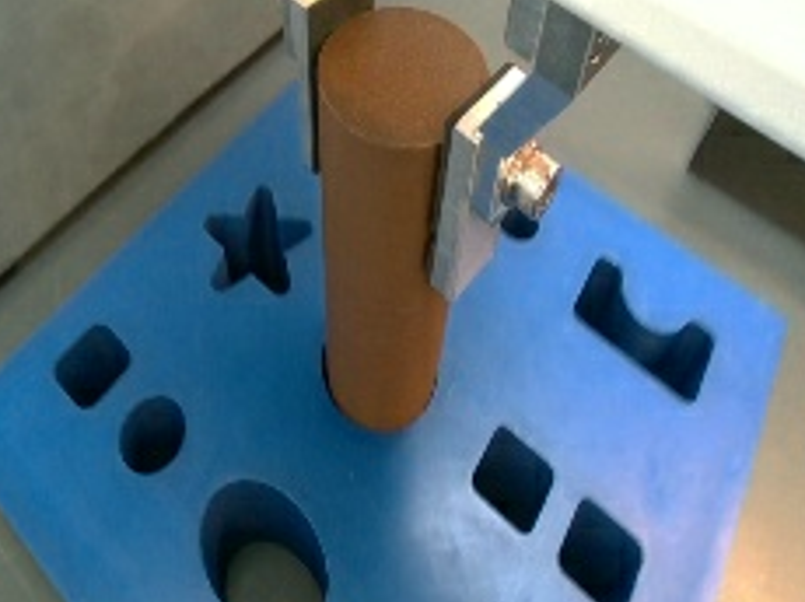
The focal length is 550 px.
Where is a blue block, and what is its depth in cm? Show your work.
Location: (540, 554)
Opposite edges: (8, 360), (725, 551)
Span in pixels = sqrt((725 - 8)^2 + (551 - 360)^2) = 742 px
Real span: about 25.2 cm
Depth = focal length * real span / span in pixels = 550 * 25.2 / 742 = 18.7 cm
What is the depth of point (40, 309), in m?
0.268
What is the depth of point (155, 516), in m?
0.175
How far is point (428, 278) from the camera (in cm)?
14.7
